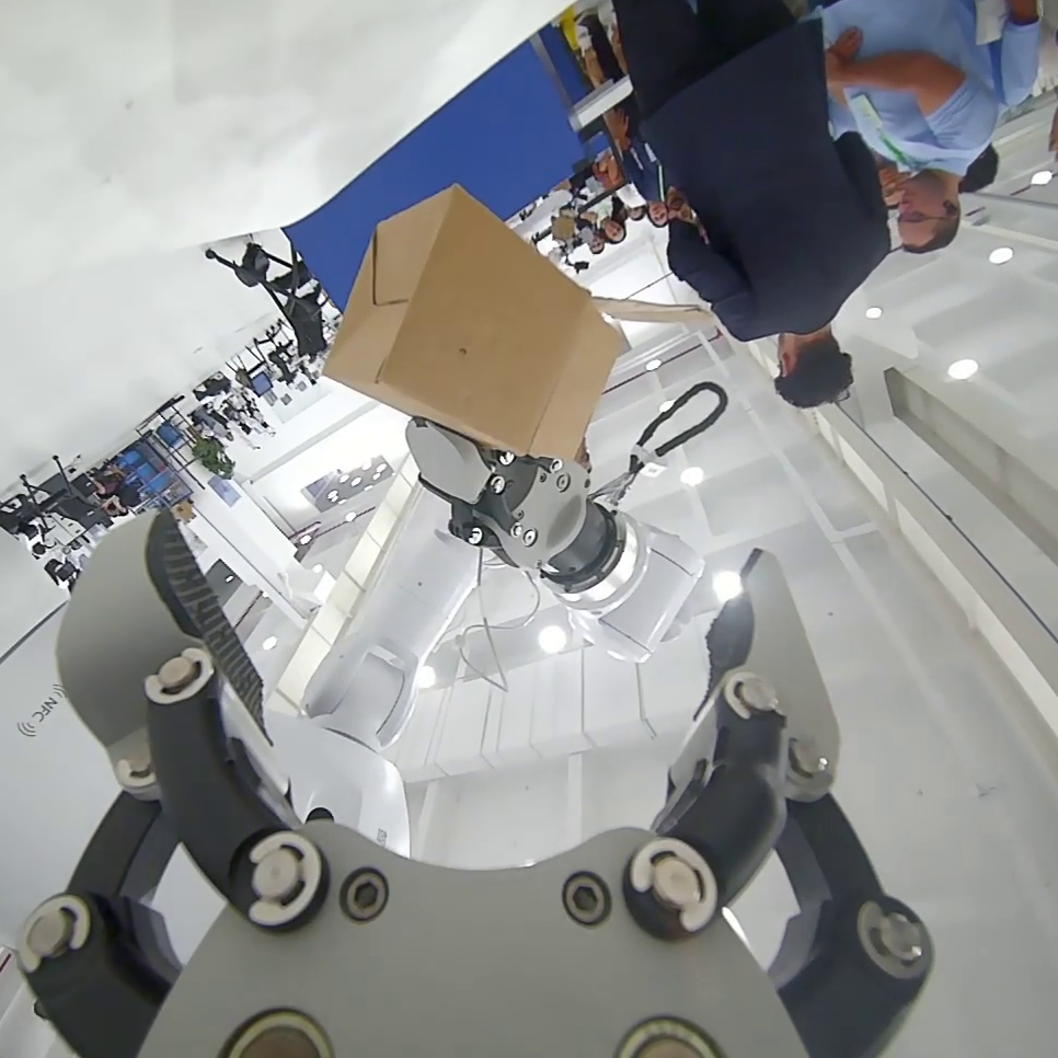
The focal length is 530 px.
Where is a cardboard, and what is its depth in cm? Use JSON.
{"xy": [468, 331], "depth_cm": 20.6}
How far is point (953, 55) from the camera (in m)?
1.364
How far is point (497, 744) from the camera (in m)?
5.822
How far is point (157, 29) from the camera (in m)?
0.175
